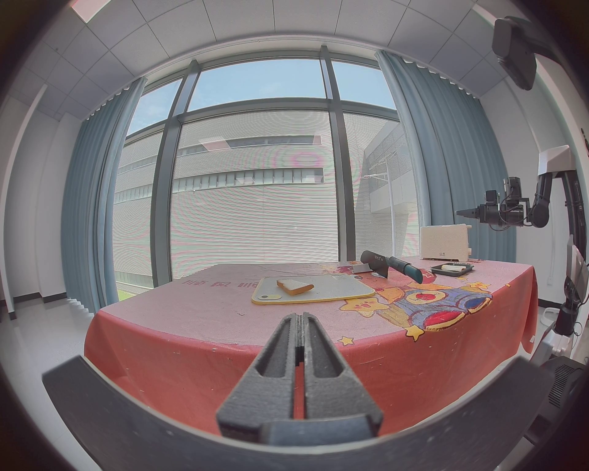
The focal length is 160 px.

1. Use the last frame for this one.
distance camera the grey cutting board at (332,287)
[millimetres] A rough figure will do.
356 mm
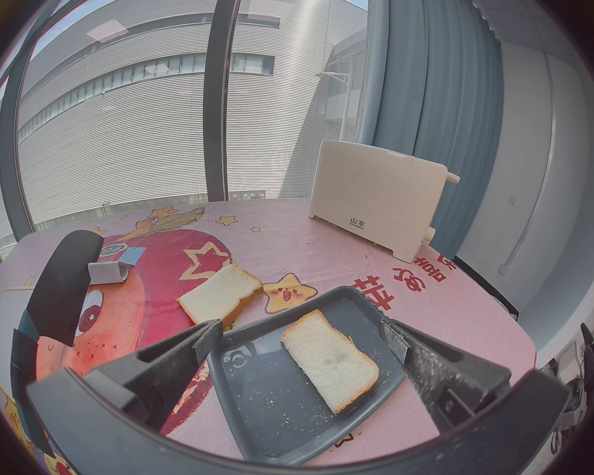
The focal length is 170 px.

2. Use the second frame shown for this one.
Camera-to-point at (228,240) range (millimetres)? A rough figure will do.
261 mm
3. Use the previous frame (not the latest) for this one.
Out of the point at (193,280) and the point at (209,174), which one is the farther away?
The point at (209,174)
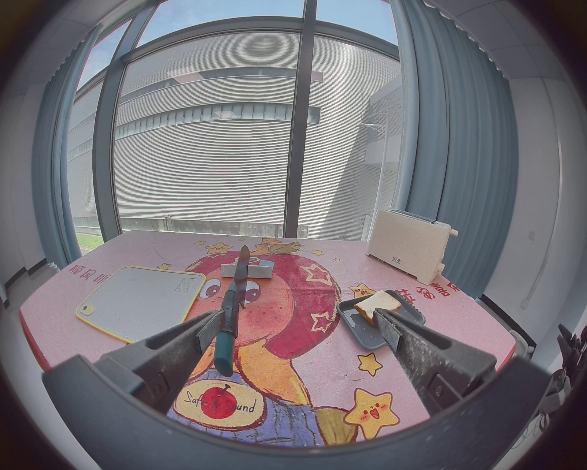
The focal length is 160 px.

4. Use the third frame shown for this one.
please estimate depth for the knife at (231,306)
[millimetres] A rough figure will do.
192 mm
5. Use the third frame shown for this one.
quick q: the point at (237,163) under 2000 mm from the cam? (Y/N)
Y
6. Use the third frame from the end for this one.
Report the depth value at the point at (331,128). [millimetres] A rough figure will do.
1119 mm
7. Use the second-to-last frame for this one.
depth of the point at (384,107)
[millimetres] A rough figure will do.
519 mm
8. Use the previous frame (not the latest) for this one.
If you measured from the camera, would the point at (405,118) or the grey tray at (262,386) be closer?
The grey tray at (262,386)
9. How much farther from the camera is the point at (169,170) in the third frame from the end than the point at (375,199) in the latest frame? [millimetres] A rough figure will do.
240 mm
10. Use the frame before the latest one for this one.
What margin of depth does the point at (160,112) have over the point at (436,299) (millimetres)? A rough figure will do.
246 mm
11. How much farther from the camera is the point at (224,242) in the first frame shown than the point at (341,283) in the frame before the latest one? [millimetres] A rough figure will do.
937 mm
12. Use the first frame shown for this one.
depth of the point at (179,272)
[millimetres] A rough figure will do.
1155 mm
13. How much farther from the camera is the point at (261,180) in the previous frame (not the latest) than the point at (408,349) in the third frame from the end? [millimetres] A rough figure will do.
571 mm
